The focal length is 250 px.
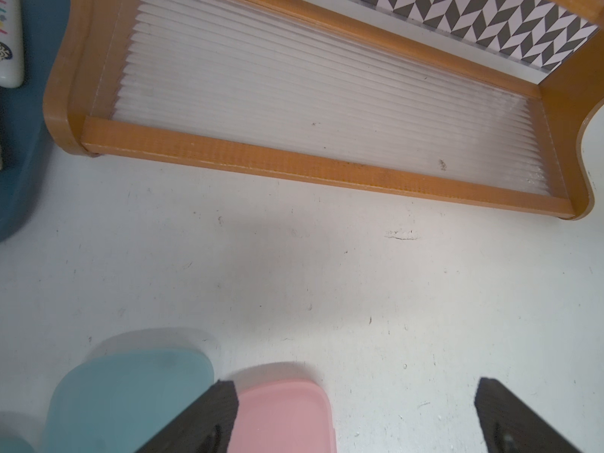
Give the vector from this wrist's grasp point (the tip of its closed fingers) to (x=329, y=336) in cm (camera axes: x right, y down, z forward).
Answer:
(0.7, 2.8, 11.0)

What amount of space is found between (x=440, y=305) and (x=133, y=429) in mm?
245

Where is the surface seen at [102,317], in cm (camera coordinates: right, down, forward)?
(-12.7, 5.6, 18.6)

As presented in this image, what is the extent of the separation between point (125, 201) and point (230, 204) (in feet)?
0.233

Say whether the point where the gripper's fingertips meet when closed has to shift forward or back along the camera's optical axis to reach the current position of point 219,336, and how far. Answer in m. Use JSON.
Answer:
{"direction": "forward", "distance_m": 0.100}

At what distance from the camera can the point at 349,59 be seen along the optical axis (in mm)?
292

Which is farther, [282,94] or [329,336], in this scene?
[282,94]

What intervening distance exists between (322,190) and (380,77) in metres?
0.157

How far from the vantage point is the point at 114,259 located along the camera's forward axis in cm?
19.9

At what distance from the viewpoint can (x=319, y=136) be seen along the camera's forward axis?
0.252m

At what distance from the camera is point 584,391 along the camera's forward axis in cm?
21.6

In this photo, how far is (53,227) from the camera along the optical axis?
20.0cm

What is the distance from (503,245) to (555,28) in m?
0.381

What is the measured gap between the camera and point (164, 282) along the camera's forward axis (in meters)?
0.198

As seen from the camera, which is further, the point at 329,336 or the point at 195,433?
the point at 329,336

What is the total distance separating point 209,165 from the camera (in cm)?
21.3

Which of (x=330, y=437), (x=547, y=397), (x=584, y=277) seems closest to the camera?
(x=330, y=437)

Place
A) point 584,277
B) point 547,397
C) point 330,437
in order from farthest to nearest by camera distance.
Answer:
point 584,277
point 547,397
point 330,437

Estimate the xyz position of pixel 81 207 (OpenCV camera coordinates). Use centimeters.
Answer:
(-14.9, -1.1, 20.6)

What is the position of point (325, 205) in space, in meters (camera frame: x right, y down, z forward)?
(0.025, -0.017, 0.238)

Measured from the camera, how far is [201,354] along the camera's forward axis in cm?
18.3

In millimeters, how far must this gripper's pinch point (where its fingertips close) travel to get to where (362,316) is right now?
125

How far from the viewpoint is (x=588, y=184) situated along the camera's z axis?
0.263 meters

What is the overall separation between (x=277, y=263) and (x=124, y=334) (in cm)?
10.7

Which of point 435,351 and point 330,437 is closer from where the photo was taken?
point 330,437

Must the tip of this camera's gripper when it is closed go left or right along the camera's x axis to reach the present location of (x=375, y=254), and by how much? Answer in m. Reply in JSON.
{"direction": "right", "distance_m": 0.055}

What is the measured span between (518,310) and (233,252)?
11.50 inches
